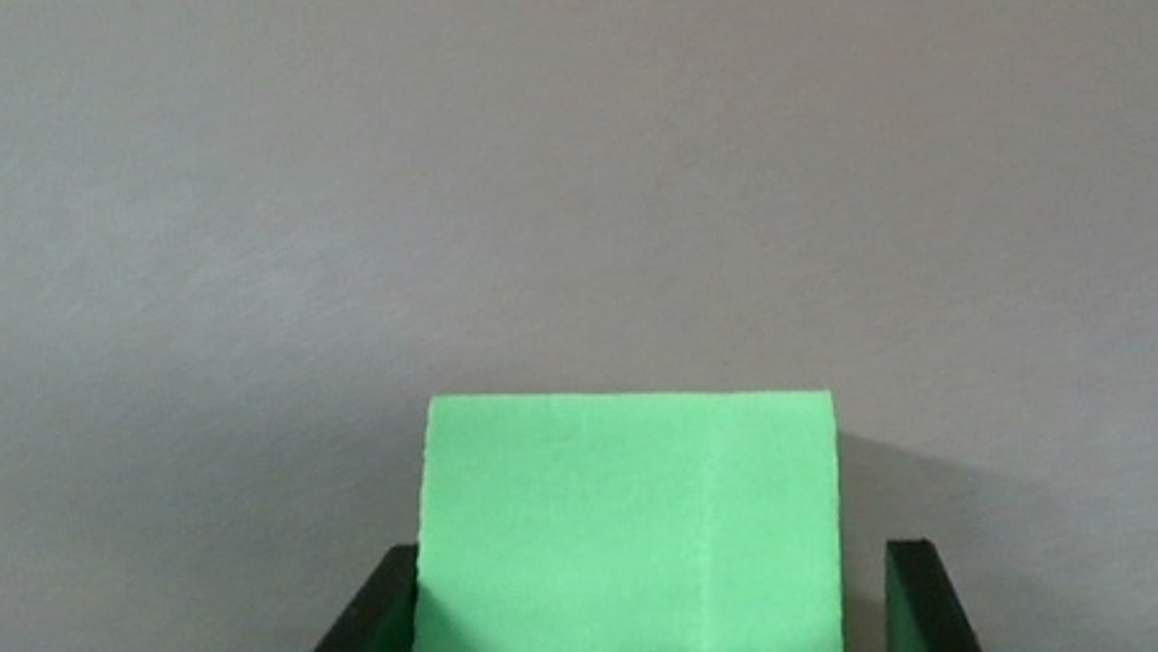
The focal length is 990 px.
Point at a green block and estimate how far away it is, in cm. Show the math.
Position in the image: (630, 561)
Endpoints: (417, 608), (839, 608)
Apparent size = 839 - 417 = 422 px
Actual size ≈ 5.9 cm
Depth = focal length * actual size / apparent size = 990 * 5.9 / 422 = 13.8 cm
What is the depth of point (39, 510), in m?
0.212
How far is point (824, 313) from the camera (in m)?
0.202
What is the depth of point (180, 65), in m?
0.236
